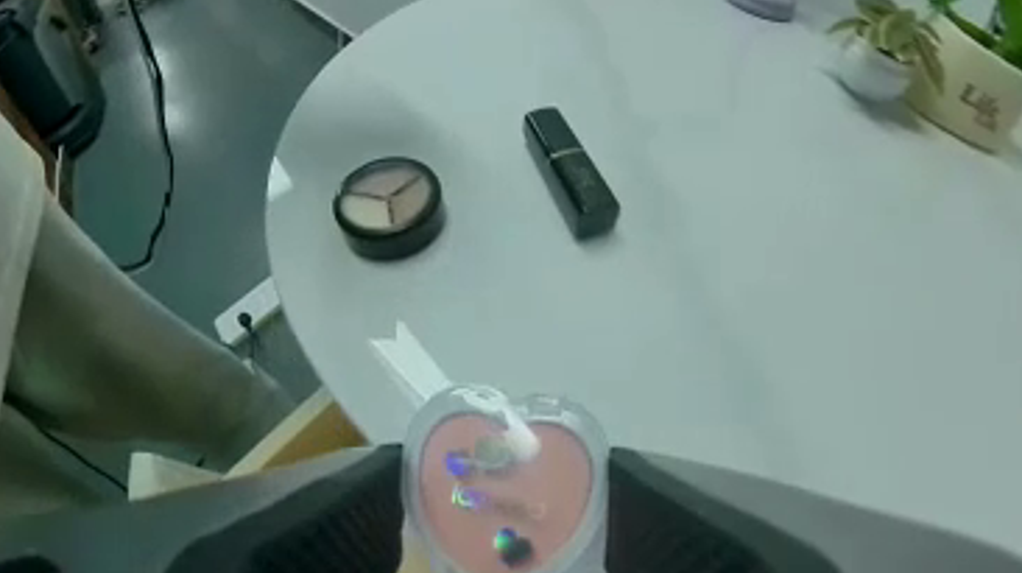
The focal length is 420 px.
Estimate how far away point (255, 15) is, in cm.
205.4
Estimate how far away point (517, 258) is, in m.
0.190
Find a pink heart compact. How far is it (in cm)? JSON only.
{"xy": [504, 504], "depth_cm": 10.1}
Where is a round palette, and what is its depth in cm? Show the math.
Position in the image: (386, 202)
Opposite edges: (337, 217), (441, 201)
Span in pixels = √((441 - 337)² + (217 - 201)²) = 105 px
Actual span ≈ 4.8 cm
Distance from the camera = focal length · actual span / span in pixels = 420 · 4.8 / 105 = 19.2 cm
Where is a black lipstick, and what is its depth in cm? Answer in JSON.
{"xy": [571, 171], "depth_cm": 19.2}
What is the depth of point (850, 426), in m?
0.140
